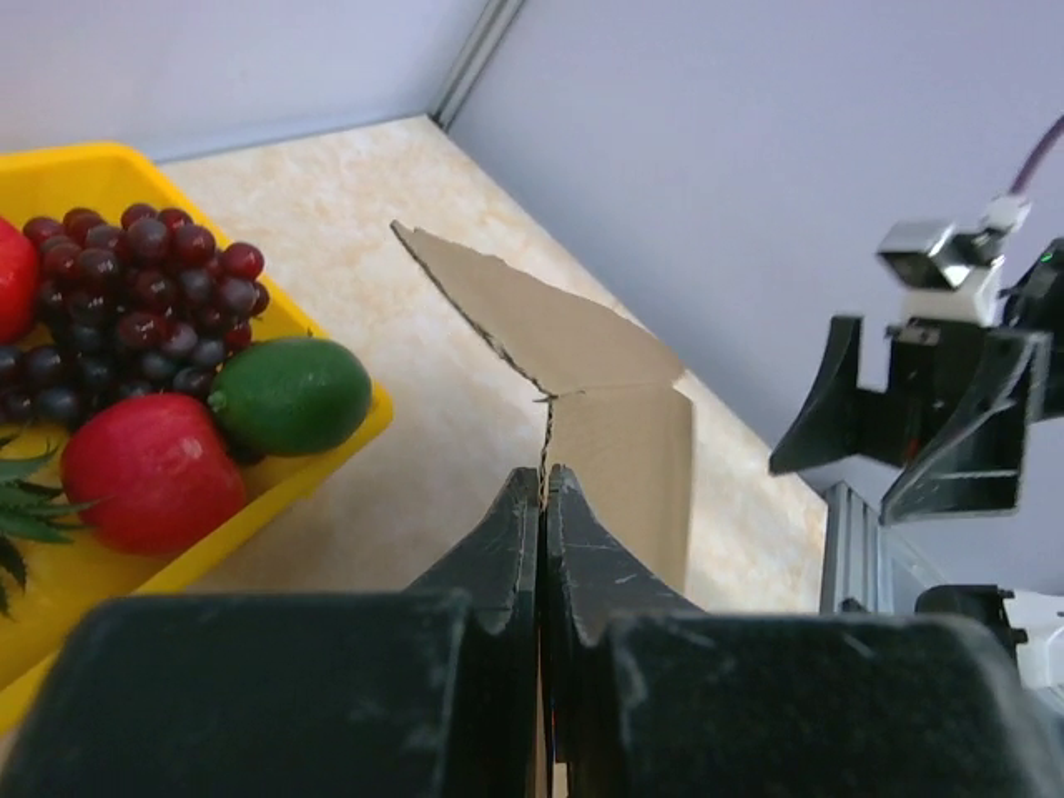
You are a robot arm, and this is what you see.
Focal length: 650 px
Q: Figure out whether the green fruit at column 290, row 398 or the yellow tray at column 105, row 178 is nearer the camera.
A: green fruit
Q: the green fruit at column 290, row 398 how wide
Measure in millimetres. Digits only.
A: 82
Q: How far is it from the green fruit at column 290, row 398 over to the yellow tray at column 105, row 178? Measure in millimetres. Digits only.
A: 217
